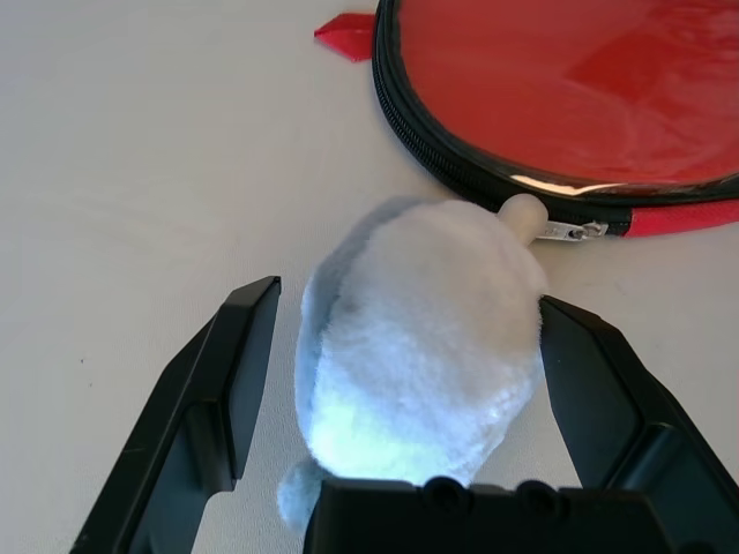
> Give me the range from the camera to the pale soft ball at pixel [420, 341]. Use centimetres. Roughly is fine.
Roughly 12 centimetres from the viewpoint.
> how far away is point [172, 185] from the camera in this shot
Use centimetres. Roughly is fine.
About 21 centimetres.
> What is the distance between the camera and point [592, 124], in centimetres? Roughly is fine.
Estimated at 18 centimetres.
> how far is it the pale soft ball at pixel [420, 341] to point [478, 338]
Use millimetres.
Looks like 15 millimetres.
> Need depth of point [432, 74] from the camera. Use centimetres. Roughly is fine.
Its depth is about 20 centimetres.
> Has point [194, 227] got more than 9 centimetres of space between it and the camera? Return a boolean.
True
